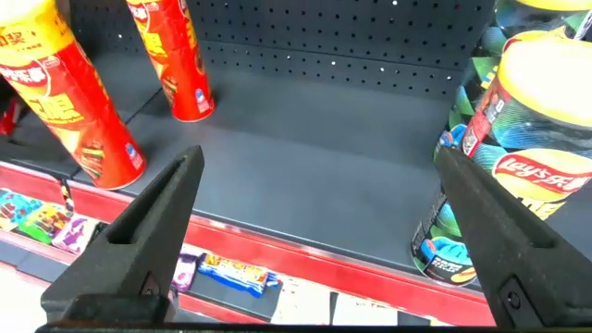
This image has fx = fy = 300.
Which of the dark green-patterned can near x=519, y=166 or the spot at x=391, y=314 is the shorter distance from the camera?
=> dark green-patterned can near x=519, y=166
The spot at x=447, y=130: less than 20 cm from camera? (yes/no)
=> no
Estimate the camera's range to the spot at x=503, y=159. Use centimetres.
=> 17.9
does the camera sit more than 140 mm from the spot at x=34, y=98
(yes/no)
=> yes
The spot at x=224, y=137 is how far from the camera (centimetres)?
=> 43.0
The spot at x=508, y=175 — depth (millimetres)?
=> 181
